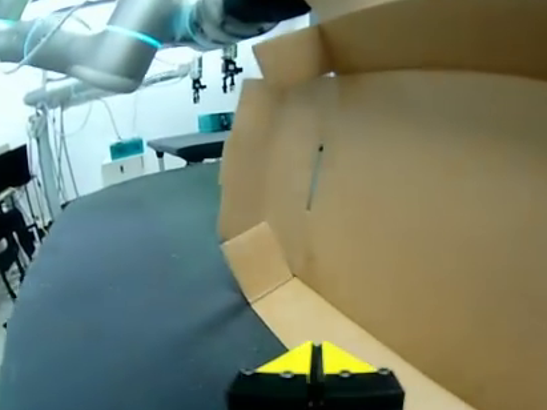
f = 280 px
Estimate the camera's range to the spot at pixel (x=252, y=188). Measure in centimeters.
21.9
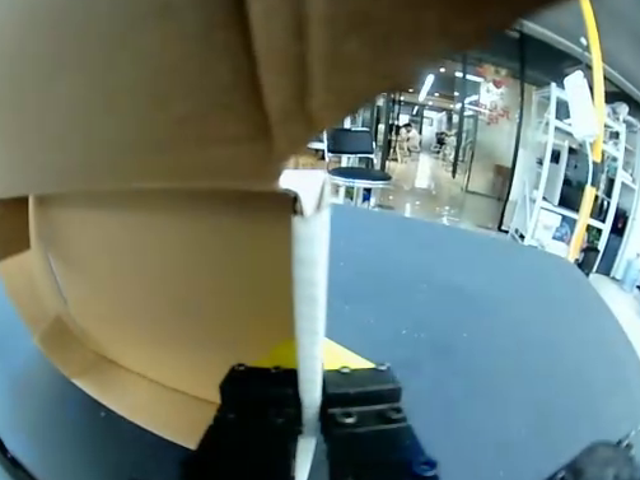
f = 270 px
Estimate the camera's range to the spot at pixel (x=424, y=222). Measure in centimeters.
49.3
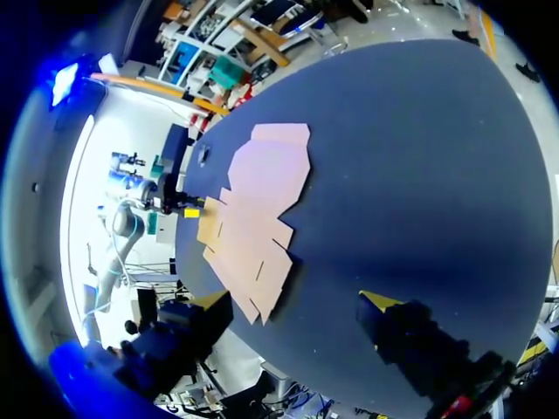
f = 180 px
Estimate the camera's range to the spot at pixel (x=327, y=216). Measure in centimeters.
26.1
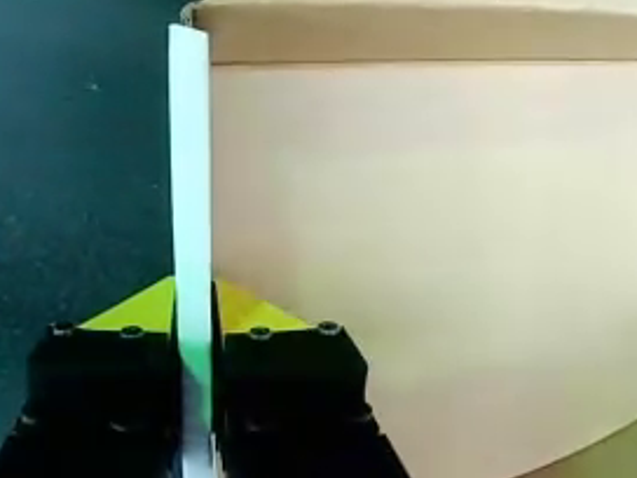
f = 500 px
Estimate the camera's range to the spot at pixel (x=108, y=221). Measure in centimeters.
11.6
